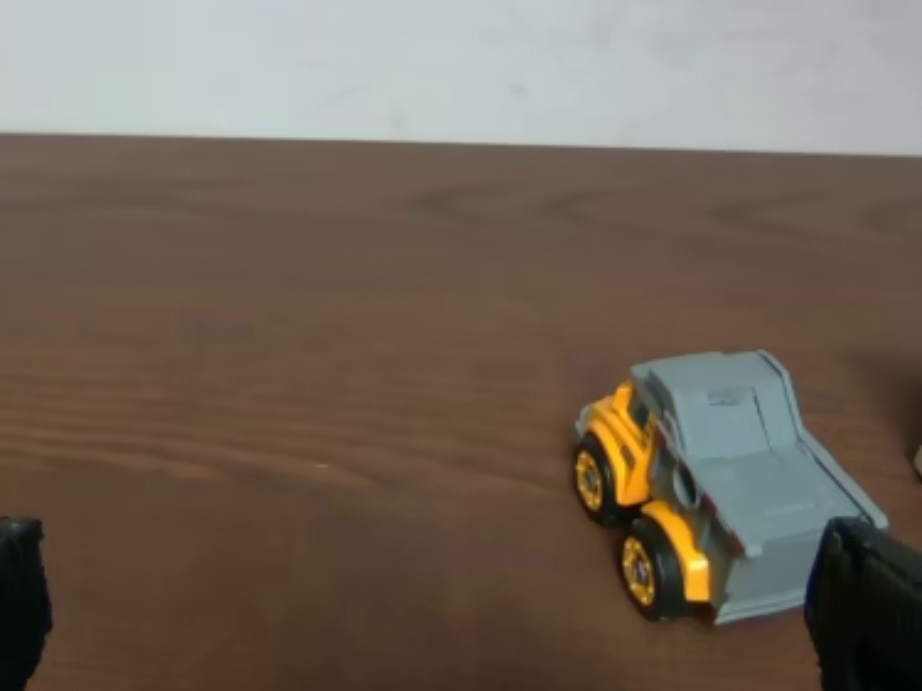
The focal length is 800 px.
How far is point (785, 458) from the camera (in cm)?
25.0
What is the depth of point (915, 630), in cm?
7.9
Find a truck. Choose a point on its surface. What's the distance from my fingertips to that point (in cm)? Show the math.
Where the fingertips would meet: pixel (409, 561), depth ≈ 9.5 cm
Truck: pixel (701, 465), depth ≈ 24.9 cm
Ahead = object depth − fingertip depth = 24.9 − 9.5 = 15.4 cm
Right of the fingertips ≈ 9.0 cm
Down from the fingertips ≈ 2.5 cm
Total distance = √(ahead² + right² + down²) = √(15.4² + 9.0² + 2.5²) = 18.0 cm
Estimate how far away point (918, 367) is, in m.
0.39
